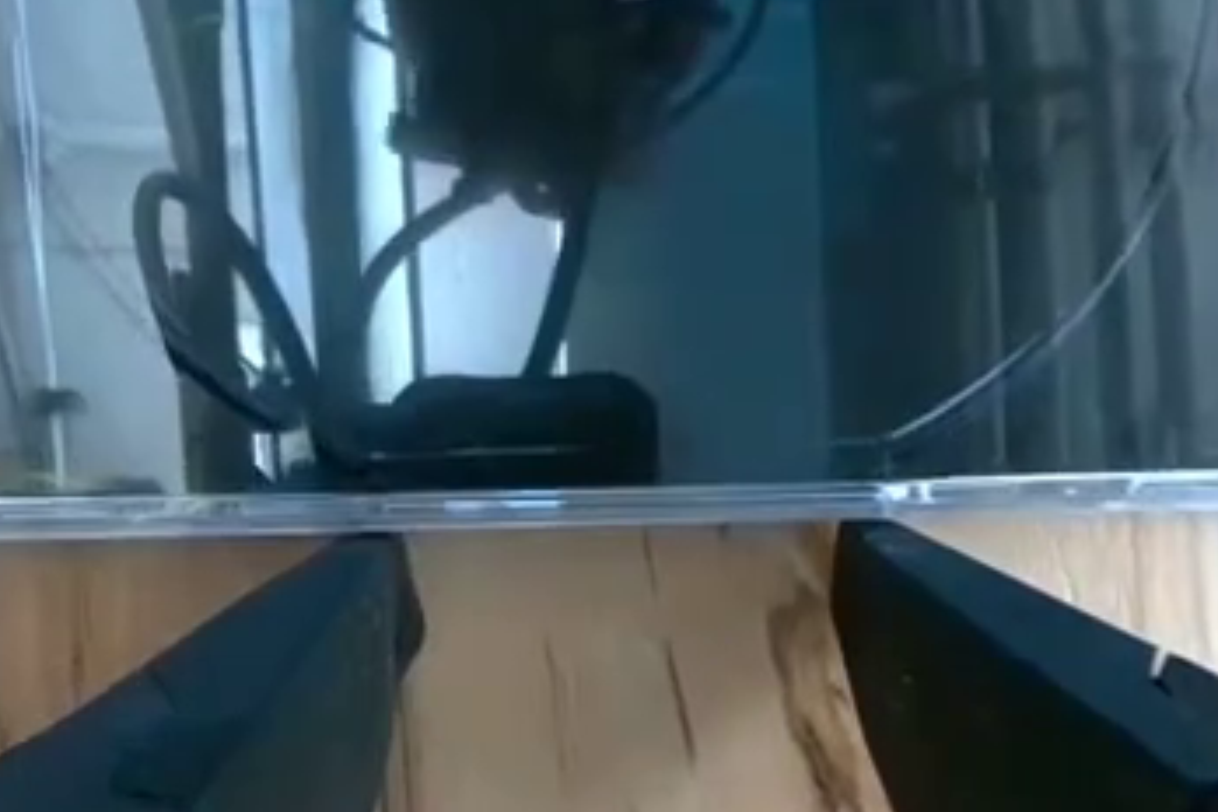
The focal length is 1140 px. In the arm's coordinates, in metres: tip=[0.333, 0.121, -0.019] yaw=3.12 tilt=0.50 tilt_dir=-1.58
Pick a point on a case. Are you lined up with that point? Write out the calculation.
Case: at (537, 120)
Going straight down, the gripper lands at: (623, 560)
Error right in the image: about -0.009 m
Error up in the image: about 0.043 m
Image right, in the arm's axes = (cos(yaw), sin(yaw)) = (cos(3.12), sin(3.12)) = (-1.000, 0.022)
Image up, in the arm's axes = (-sin(yaw), cos(yaw)) = (-0.022, -1.000)
Move = error right * image right + error up * image up = -0.009 * (-1.000, 0.022) + 0.043 * (-0.022, -1.000) = (0.008, -0.043) m
Goal = tip + move = (0.333, 0.121) + (0.008, -0.043) = (0.341, 0.078) m
Length of the move = sqrt(0.008^2 + (-0.043)^2) = 0.044 m
Lined up (within 0.02 m)? 0.044 >= 0.02, so no
